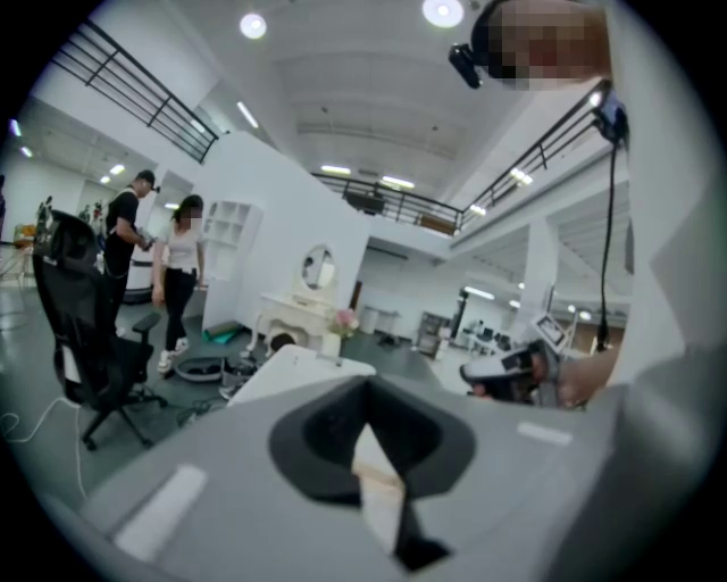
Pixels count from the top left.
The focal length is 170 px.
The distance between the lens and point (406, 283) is 469.2 centimetres.
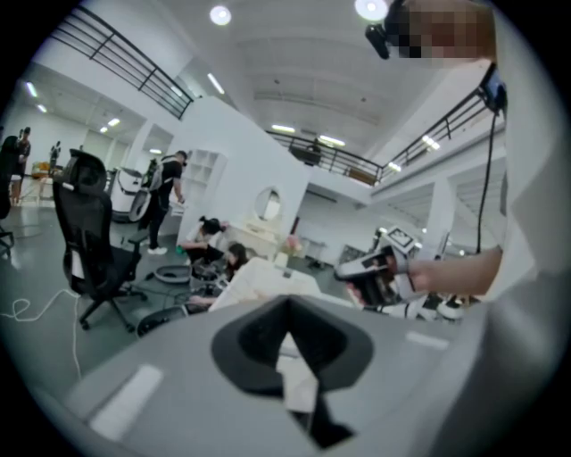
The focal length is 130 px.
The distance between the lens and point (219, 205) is 237.5 centimetres.
